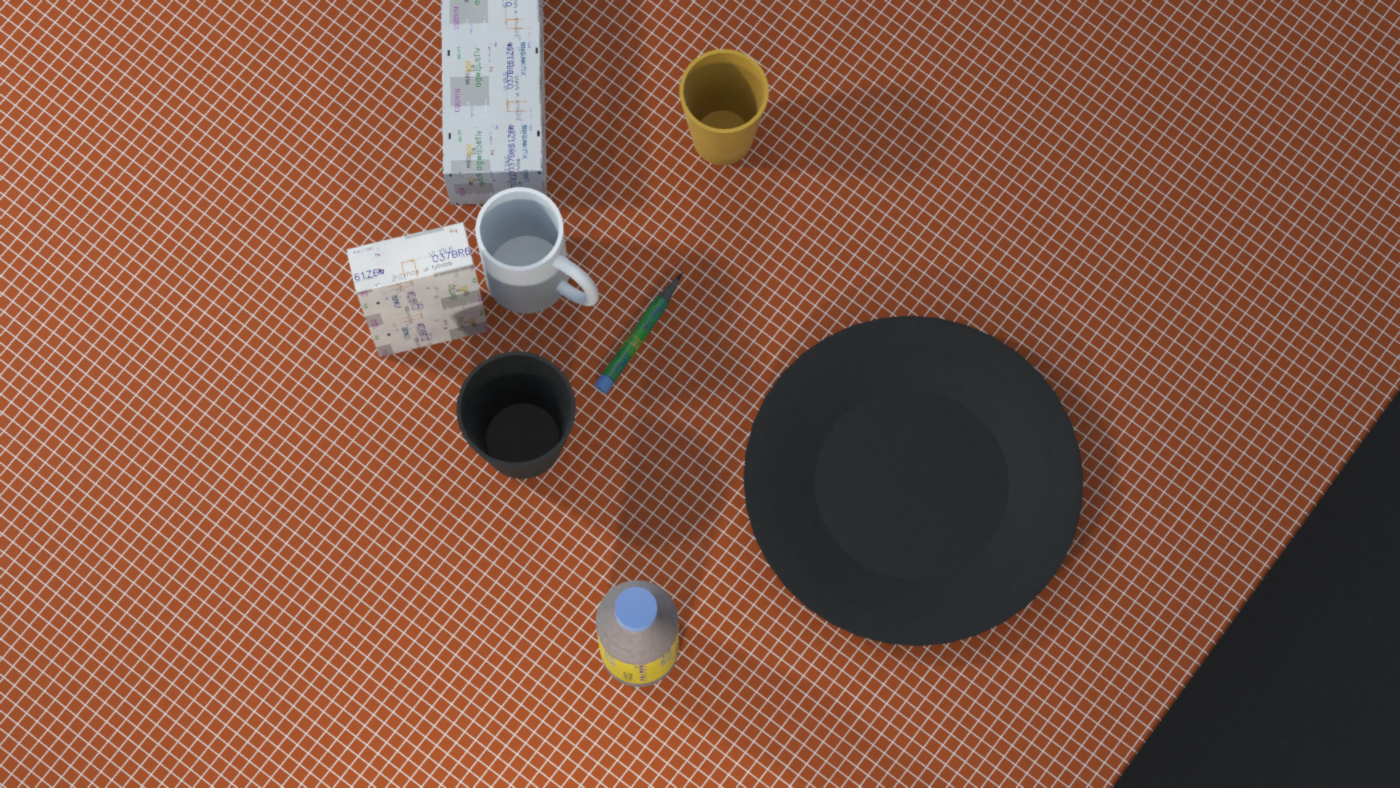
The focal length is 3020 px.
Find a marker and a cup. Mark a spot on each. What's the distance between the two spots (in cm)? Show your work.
Marker: pixel (636, 338), depth ≈ 234.7 cm
Cup: pixel (723, 104), depth ≈ 239.6 cm
Offset across the image ≈ 19.8 cm
Depth offset = 239.6 - 234.7 = 4.9 cm
Total distance = √(offset across the image² + depth offset²) = √(19.8² + 4.9²) = 20.4 cm
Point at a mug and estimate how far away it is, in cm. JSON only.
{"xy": [528, 253], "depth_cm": 237.4}
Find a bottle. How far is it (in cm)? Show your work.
Position in the image: (638, 633)
Edge pixels: (597, 633), (678, 633)
Span in pixels = 678 - 597 = 81 px
True span ≈ 5.8 cm
Depth = focal length · true span / span in pixels = 3020 · 5.8 / 81 = 216.2 cm
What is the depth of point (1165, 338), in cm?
236.1
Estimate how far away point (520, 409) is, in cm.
234.0
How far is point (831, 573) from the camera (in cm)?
230.0
